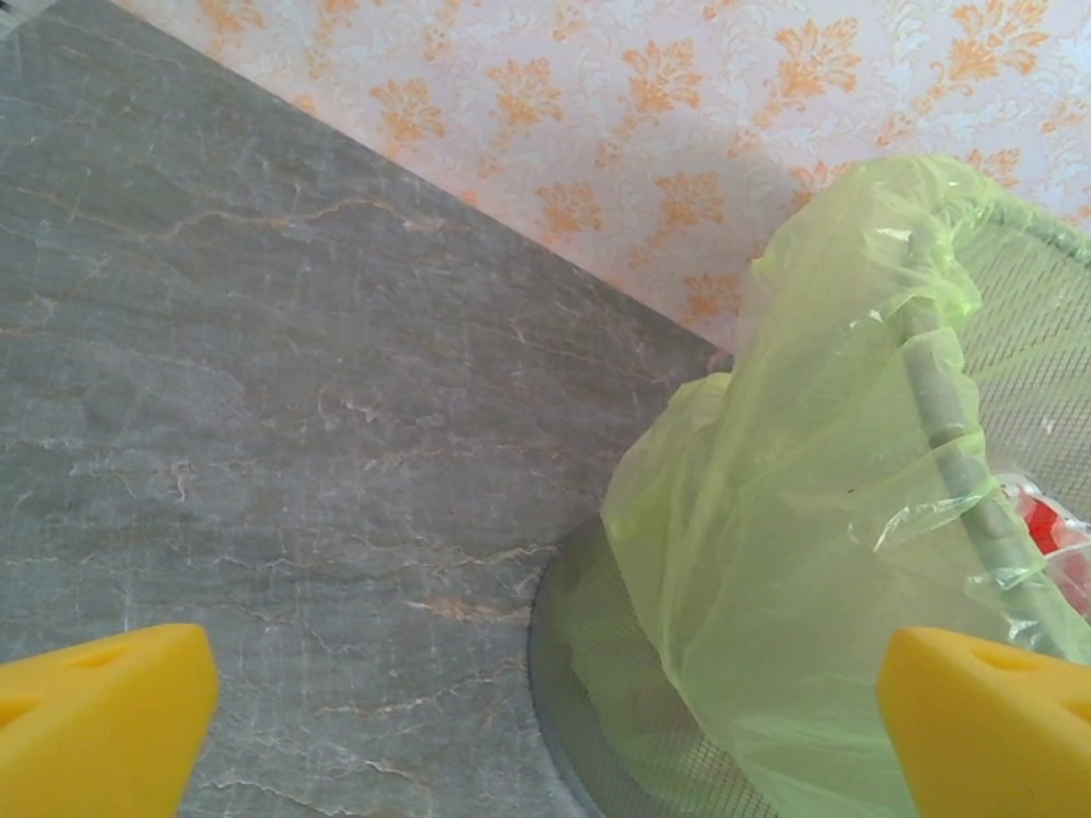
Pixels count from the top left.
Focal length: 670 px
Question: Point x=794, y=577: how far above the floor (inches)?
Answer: Measured up from the floor, point x=794, y=577 is at 9.0 inches.

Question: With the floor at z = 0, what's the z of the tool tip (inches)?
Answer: The fingertips are 10.6 inches off the floor.

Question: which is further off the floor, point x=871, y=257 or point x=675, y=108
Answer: The one that's higher is point x=871, y=257.

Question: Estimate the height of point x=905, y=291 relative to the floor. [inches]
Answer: Relative to the floor, the height of point x=905, y=291 is 10.9 inches.

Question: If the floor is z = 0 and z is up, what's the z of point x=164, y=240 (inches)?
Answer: Relative to the floor, the height of point x=164, y=240 is 0.0 inches.

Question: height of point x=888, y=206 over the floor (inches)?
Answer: Measured up from the floor, point x=888, y=206 is at 10.9 inches.

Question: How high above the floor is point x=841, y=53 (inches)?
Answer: Relative to the floor, the height of point x=841, y=53 is 9.2 inches.

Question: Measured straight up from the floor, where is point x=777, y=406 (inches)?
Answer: Point x=777, y=406 is 9.0 inches above the floor.

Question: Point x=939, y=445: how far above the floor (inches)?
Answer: Relative to the floor, the height of point x=939, y=445 is 10.8 inches.

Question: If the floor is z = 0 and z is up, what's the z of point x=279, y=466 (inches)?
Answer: Measured up from the floor, point x=279, y=466 is at 0.0 inches.

